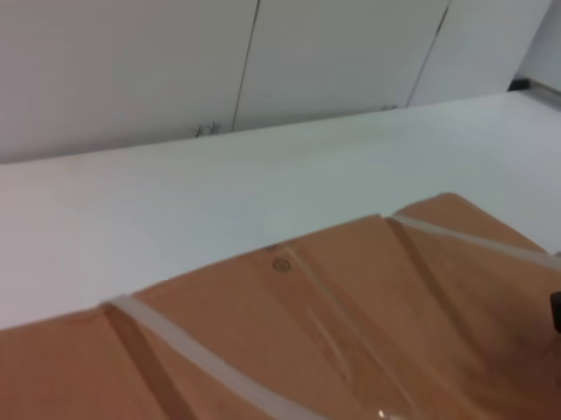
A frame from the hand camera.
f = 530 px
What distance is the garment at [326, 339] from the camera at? Garment not visible
What's the depth of the table at [220, 193] in this frame? About 66.8 centimeters
